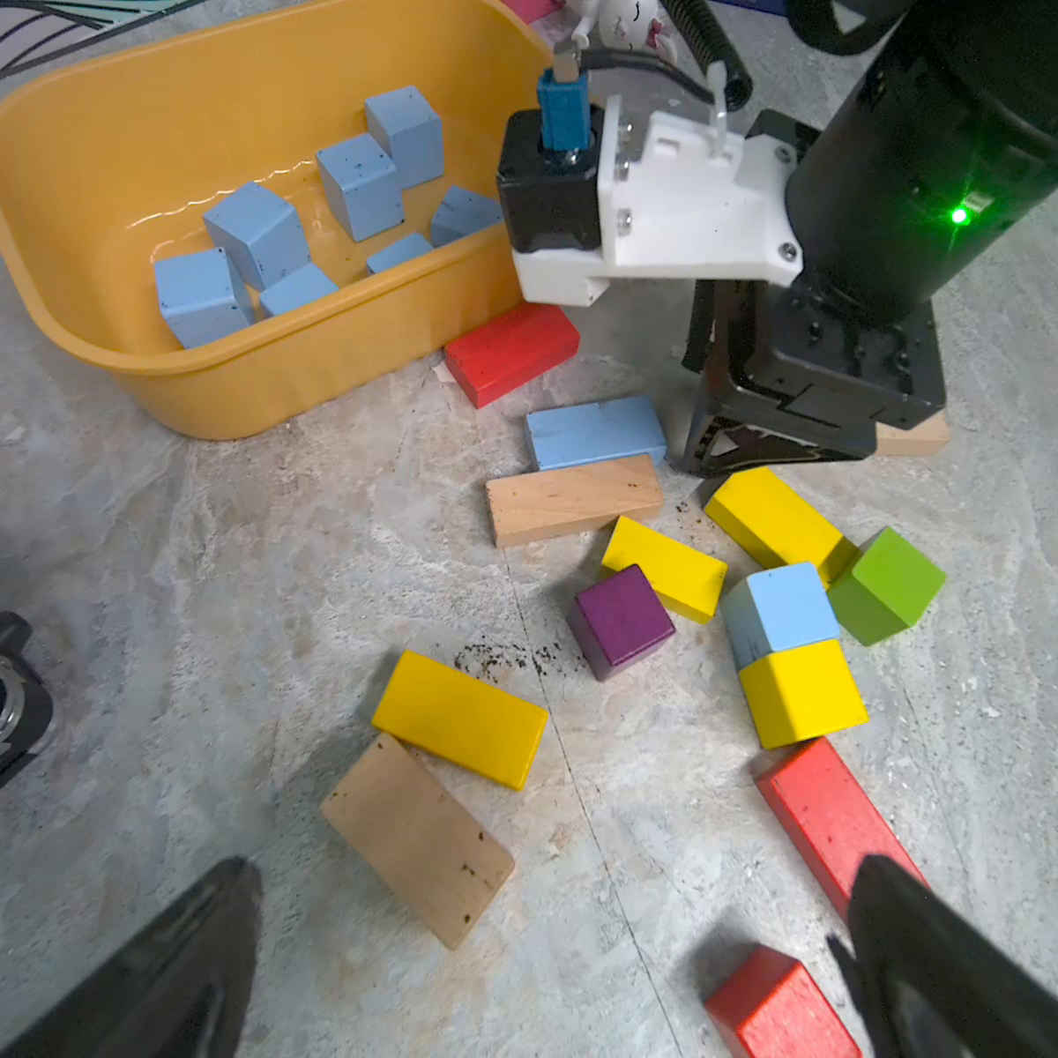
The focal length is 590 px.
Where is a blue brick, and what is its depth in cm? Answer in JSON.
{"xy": [203, 295], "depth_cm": 25.6}
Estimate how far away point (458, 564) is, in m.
0.257
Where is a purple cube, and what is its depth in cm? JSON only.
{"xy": [620, 622], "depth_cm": 22.1}
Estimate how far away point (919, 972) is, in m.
0.077
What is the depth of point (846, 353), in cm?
17.8
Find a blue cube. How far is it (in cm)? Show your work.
Location: (355, 167)
Endpoints: (327, 200), (398, 174)
Size in pixels = √((398 − 327)² + (200 − 174)²) = 76 px
Real size ≈ 3.7 cm
Depth = focal length × real size / size in pixels = 590 × 3.7 / 76 = 28.7 cm
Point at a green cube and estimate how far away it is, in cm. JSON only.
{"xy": [890, 582], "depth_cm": 23.7}
